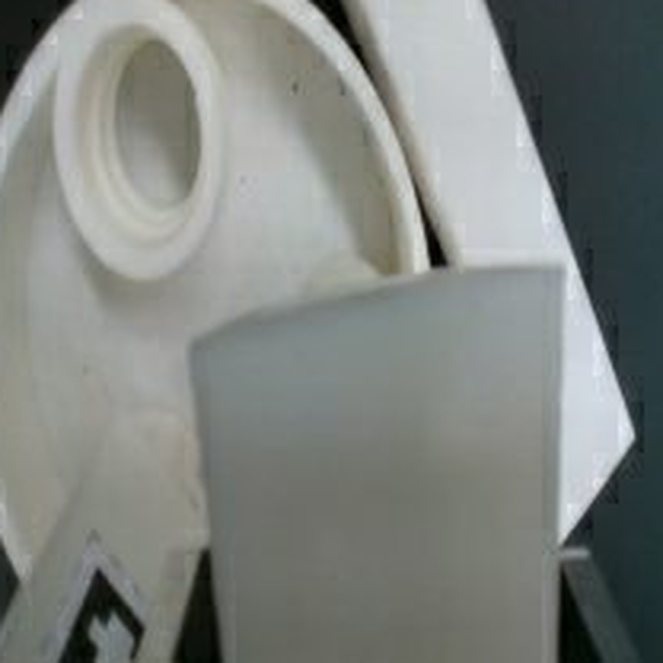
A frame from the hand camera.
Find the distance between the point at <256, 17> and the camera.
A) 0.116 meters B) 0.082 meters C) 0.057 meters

A

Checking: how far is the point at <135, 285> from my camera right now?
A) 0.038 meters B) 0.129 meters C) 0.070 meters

B

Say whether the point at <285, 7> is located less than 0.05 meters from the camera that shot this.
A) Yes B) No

B

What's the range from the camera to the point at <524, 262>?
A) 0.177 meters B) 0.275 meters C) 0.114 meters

C

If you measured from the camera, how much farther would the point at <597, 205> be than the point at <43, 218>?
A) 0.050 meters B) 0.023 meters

B

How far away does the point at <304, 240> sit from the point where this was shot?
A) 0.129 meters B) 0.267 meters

A

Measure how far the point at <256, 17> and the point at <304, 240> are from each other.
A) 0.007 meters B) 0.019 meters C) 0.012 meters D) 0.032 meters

D

